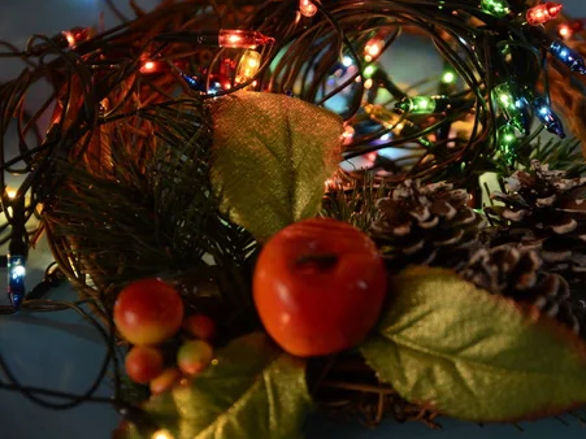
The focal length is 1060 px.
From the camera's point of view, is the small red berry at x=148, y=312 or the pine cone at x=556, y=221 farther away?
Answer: That's the pine cone.
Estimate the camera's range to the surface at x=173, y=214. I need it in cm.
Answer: Approximately 39.0 centimeters.
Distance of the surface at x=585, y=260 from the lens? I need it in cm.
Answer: Roughly 40.0 centimeters from the viewpoint.
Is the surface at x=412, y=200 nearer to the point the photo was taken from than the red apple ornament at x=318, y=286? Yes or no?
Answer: no
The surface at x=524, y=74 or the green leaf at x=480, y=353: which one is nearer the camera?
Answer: The green leaf at x=480, y=353 is closer.
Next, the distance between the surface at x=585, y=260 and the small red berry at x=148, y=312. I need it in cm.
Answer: It comes to 16.3 centimeters.
